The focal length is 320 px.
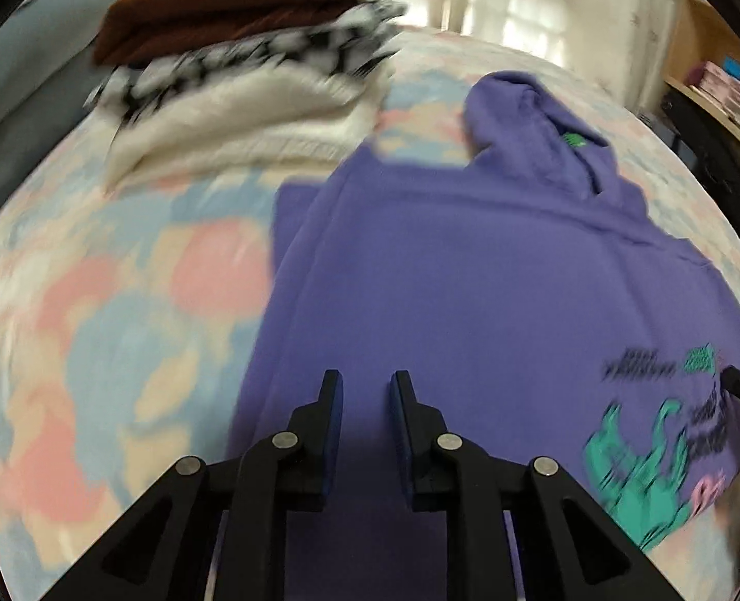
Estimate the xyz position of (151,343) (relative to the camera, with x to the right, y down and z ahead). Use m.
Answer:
(-0.126, 0.025, 0.151)

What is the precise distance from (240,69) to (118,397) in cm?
26.0

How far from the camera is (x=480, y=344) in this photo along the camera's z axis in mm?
145

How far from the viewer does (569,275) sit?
0.172 meters

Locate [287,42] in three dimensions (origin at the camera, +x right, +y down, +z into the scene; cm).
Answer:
(-6.5, -21.1, 18.9)

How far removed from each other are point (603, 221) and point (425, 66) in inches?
17.89

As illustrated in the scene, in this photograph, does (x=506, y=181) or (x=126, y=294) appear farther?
(x=506, y=181)

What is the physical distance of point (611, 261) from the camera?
18.3cm

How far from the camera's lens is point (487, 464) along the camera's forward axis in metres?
0.067

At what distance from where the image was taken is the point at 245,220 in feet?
0.715

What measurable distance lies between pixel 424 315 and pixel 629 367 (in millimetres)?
130

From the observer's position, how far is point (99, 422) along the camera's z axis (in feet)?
0.387

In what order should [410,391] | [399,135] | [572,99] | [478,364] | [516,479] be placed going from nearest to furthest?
[516,479]
[410,391]
[478,364]
[399,135]
[572,99]

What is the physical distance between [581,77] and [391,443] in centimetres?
134.2

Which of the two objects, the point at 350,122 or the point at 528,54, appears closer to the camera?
the point at 350,122

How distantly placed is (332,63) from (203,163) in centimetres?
14.9

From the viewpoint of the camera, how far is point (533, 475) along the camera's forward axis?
0.062 m

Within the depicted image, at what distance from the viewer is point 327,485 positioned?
66mm

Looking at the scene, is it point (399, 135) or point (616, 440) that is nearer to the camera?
point (616, 440)

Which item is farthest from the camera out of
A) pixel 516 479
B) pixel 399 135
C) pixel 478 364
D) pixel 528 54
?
pixel 528 54

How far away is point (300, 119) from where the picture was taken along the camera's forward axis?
0.798ft

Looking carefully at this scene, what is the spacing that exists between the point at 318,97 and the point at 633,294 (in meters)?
0.287

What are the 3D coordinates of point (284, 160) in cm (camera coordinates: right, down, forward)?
(-7.7, -12.7, 26.1)
